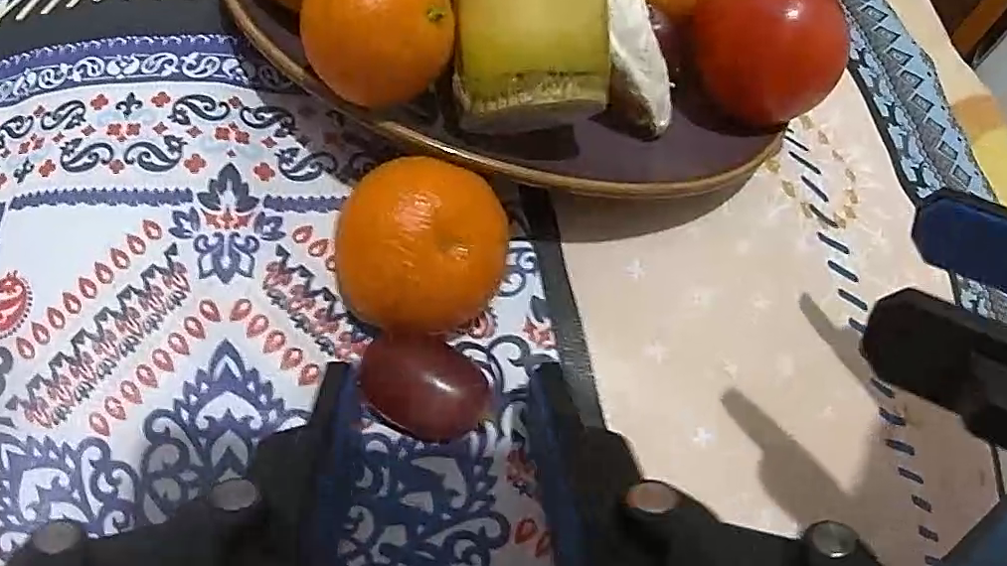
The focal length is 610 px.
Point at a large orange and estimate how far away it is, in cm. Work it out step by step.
Position in the image: (421, 228)
Edges: (409, 331), (432, 158)
Span in the image = √((432 - 409)² + (331 - 158)²) = 175 px
Physical span ≈ 3.5 cm
Depth = focal length · physical span / span in the image = 610 · 3.5 / 175 = 12.2 cm
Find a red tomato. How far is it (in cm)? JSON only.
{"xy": [769, 27], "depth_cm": 13.9}
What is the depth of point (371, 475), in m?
0.114
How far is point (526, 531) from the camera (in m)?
0.110
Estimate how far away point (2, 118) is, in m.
0.137
